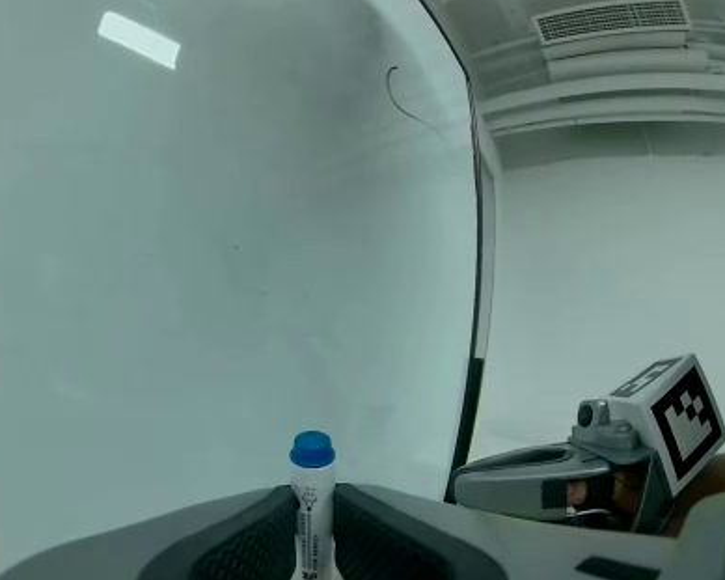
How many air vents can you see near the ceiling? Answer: One
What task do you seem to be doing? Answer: Using a marker at a whiteboard
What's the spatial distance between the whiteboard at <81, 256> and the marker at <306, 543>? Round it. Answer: 14 cm
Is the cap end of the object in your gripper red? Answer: No, it's blue
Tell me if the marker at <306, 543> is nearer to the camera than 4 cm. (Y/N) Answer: N
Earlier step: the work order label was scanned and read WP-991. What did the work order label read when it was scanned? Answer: The work order label read WP-991.
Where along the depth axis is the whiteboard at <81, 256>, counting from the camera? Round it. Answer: 7 cm
